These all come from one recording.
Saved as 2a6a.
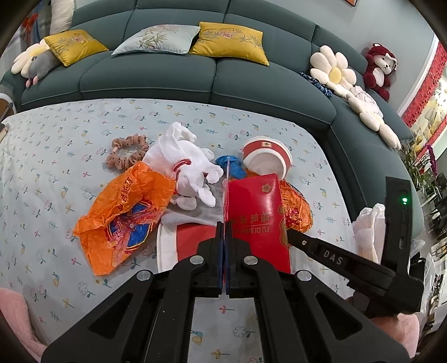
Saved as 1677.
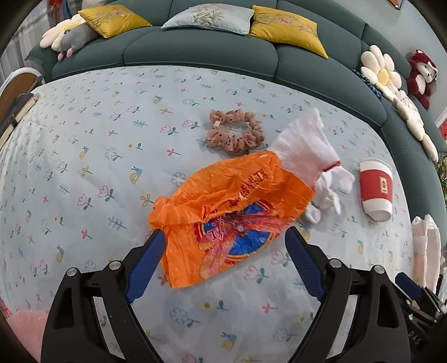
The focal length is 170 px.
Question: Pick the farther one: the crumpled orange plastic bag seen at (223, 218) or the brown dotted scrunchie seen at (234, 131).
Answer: The brown dotted scrunchie.

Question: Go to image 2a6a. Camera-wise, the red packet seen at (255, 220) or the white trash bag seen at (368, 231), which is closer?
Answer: The red packet.

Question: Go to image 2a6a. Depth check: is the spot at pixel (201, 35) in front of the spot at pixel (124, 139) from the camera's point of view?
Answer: No.

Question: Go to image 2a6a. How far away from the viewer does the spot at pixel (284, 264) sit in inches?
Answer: 4.5 inches.

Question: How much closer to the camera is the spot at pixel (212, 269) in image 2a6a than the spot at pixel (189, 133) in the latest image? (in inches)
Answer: 5.2 inches.

